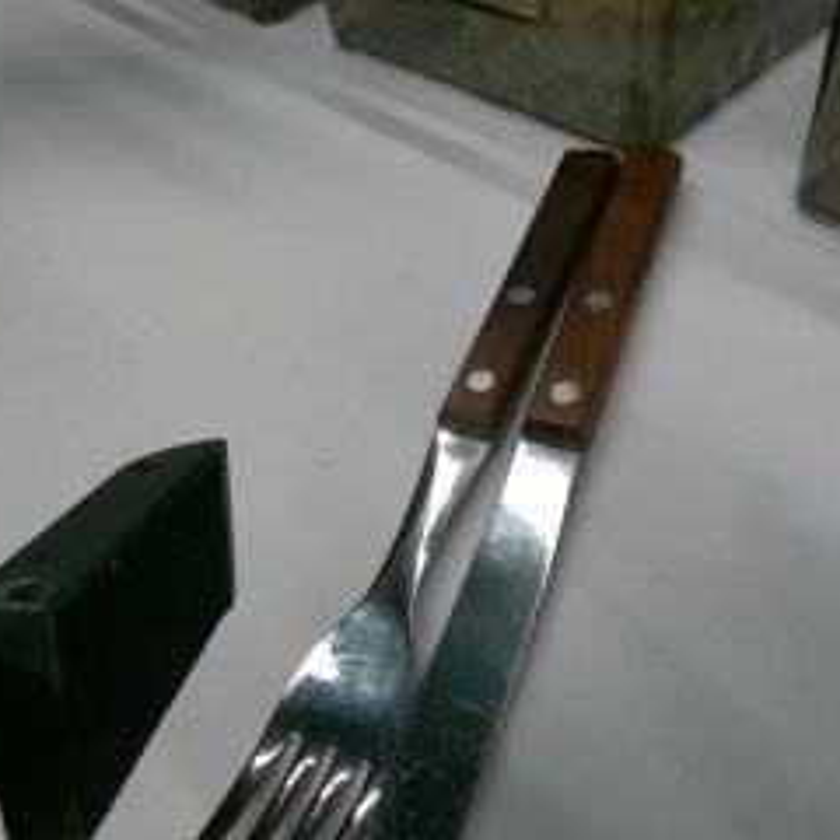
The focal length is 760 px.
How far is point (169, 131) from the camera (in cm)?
26.7
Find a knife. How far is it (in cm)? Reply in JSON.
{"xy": [418, 803], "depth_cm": 11.6}
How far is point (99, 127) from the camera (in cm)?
27.6
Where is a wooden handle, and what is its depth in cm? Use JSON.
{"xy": [540, 274], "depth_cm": 17.8}
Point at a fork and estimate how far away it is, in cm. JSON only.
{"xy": [337, 715], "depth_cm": 12.7}
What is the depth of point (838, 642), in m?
0.125
